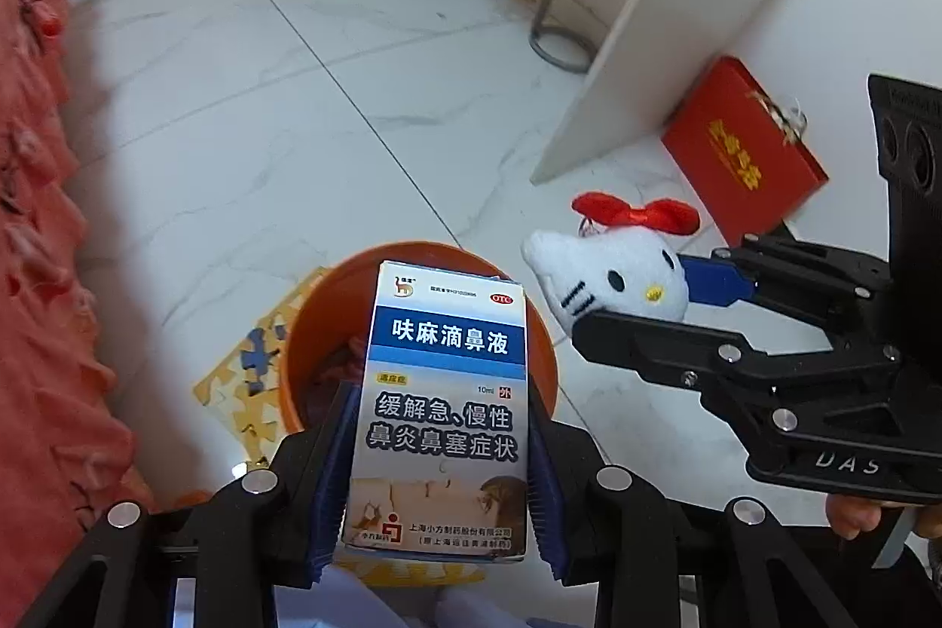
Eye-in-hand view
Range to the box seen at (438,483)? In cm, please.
Approx. 8.4 cm
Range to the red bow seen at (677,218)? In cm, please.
Approx. 16.2 cm
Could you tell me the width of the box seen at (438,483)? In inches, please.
Approx. 1.4 in
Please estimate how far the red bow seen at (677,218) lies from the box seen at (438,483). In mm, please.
Approx. 139 mm
